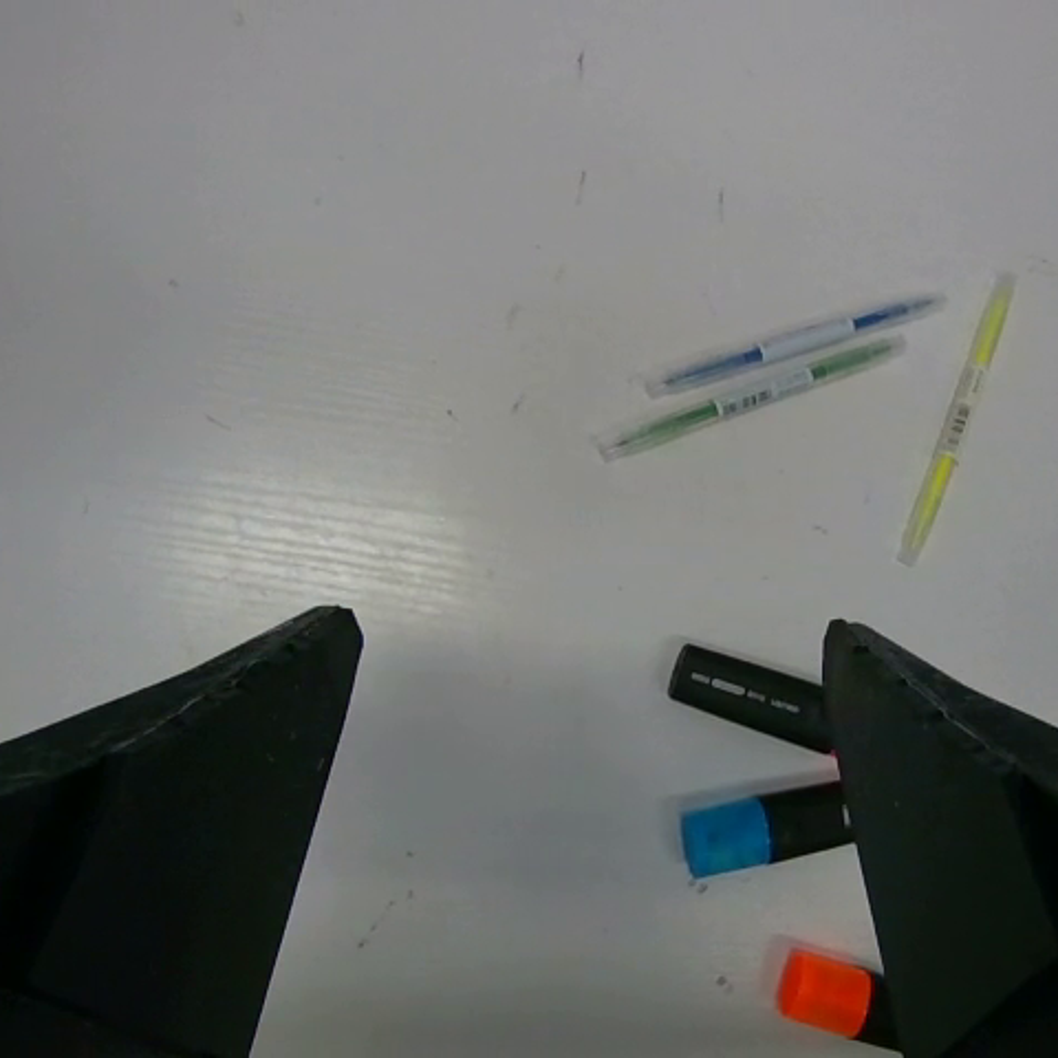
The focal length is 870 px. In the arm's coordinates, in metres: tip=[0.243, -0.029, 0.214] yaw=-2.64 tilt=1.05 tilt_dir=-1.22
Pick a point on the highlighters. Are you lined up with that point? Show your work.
Highlighters: pixel (763, 829)
Going straight down, the gripper lands at: (481, 650)
Error right in the image ≈ 0.114 m
Error up in the image ≈ -0.071 m
Image right, in the arm's axes = (cos(yaw), sin(yaw)) = (cos(-2.64), sin(-2.64)) = (-0.877, -0.481)
Image up, in the arm's axes = (-sin(yaw), cos(yaw)) = (0.481, -0.877)
Move = error right × image right + error up × image up = 0.114 × (-0.877, -0.481) + (-0.071) × (0.481, -0.877) = (-0.134, 0.007) m
Target = tip + move = (0.243, -0.029) + (-0.134, 0.007) = (0.109, -0.022) m
Distance to move = √((-0.134)² + 0.007²) = 0.134 m
Lined up (within 0.02 m)? 0.134 ≥ 0.02, so no
